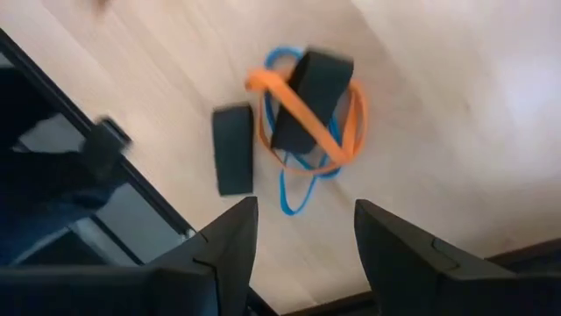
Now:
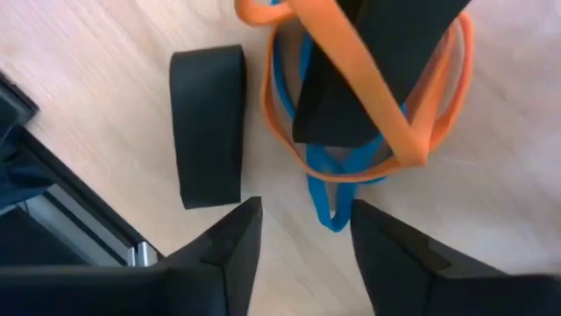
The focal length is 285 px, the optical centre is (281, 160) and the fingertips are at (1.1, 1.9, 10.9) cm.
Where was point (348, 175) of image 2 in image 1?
[311, 170]
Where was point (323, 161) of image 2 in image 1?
[299, 164]
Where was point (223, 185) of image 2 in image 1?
[242, 181]
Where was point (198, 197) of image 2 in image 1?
[229, 189]
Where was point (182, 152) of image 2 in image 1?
[220, 165]
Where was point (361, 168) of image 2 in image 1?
[317, 166]
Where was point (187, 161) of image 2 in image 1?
[222, 168]
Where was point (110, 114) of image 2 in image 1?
[176, 144]
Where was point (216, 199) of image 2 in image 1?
[239, 190]
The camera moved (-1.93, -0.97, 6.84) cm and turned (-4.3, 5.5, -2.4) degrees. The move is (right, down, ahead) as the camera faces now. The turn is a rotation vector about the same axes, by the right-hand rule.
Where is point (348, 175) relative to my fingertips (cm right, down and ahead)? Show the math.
Match in image 1: (311, 170)
Lens distortion: small
Corrected for the turn = (311, 170) rotated by (4.3, -5.5, 2.4) degrees = (284, 149)
Shift in x = 284 - 348 = -64 px
Pixels from centre = 284 - 281 = 3 px
Depth = (focal length * move right - pixels from centre * move ahead) / shift = (285 * (-1.93) - 3 * 6.84) / (-64) = (-550.05 - 20.52) / (-64) = -570.57 / (-64) = 8.9 cm
Right of the camera = (x - centre x) * depth / focal length = (348 - 281) * 8.9 / 285 = 2.1 cm
Down from the camera = (y - centre y) * depth / focal length = (175 - 160) * 8.9 / 285 = 0.5 cm
From the fingertips = (right, down, depth) - fingertips = (2.1, 0.5, 8.9) - (1.1, 1.9, 10.9) = (1.0, -1.4, -2.0) cm
If I closed now, would that point be between the fingertips? no
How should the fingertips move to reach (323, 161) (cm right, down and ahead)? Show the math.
Match in image 1: (299, 164)
Lens distortion: small
Corrected for the turn = (299, 164) rotated by (4.3, -5.5, 2.4) degrees = (272, 143)
Shift in x = 272 - 323 = -51 px
Pixels from centre = 272 - 281 = -9 px
Depth = (focal length * move right - pixels from centre * move ahead) / shift = (285 * (-1.93) - (-9) * 6.84) / (-51) = (-550.05 - (-61.56)) / (-51) = -488.49 / (-51) = 9.6 cm
Right of the camera = (x - centre x) * depth / focal length = (323 - 281) * 9.6 / 285 = 1.4 cm
Down from the camera = (y - centre y) * depth / focal length = (161 - 160) * 9.6 / 285 = 0.0 cm
From the fingertips = (right, down, depth) - fingertips = (1.4, 0.0, 9.6) - (1.1, 1.9, 10.9) = (0.3, -1.9, -1.3) cm
If I closed now, would that point be between the fingertips? no
